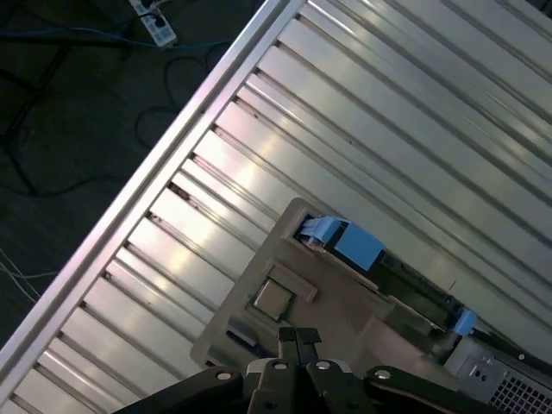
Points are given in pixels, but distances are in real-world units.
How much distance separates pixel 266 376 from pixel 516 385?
30.3 cm

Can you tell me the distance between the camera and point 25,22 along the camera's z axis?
1158 mm

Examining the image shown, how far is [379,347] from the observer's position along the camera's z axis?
0.317m

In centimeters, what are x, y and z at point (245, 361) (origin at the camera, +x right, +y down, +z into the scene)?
(-3.1, 15.8, 35.9)

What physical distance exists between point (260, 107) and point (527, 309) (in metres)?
0.378

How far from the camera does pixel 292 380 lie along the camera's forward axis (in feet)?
0.345

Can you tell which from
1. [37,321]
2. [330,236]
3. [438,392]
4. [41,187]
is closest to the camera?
[438,392]

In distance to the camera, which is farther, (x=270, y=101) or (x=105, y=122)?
(x=105, y=122)

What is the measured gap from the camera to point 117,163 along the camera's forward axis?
1210 mm

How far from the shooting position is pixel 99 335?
36.5 centimetres

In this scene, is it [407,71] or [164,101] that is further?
[164,101]

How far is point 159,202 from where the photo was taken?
37.2cm

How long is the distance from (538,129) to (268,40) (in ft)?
1.073

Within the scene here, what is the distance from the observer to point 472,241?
1.254 ft

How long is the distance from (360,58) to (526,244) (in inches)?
11.20

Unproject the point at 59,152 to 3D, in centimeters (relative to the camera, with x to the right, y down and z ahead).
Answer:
(-76.5, -21.2, 120.1)

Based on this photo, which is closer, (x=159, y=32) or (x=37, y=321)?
(x=37, y=321)

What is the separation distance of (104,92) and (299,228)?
1.171m

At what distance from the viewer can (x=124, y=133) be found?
1.213m

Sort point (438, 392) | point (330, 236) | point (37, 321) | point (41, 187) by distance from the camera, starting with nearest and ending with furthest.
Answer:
1. point (438, 392)
2. point (330, 236)
3. point (37, 321)
4. point (41, 187)

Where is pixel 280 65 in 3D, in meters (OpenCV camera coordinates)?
(0.007, -0.165, 0.384)

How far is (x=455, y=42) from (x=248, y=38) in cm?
23.9

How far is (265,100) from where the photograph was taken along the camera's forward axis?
38.3 centimetres
